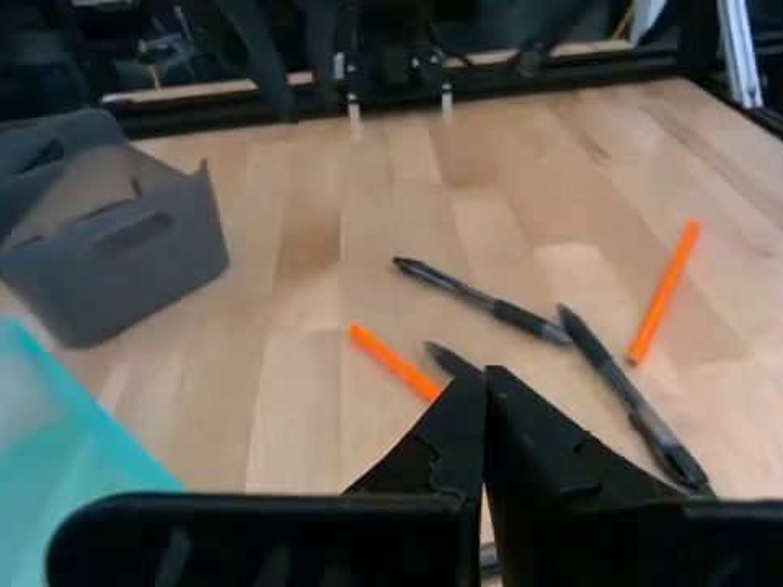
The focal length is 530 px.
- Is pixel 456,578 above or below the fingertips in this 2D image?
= below
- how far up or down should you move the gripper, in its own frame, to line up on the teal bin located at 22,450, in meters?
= down by 0.12
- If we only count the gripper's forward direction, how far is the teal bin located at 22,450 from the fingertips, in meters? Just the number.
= 0.14
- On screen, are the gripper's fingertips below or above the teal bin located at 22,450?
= above
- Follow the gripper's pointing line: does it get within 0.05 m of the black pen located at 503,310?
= no
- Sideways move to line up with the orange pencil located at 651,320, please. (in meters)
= right by 0.12
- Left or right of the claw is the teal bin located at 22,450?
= left
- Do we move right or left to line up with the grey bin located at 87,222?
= left
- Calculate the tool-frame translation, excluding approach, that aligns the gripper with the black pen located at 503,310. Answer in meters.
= right by 0.03, down by 0.06
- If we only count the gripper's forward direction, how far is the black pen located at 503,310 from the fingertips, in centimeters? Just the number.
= 21
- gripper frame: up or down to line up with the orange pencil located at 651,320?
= down
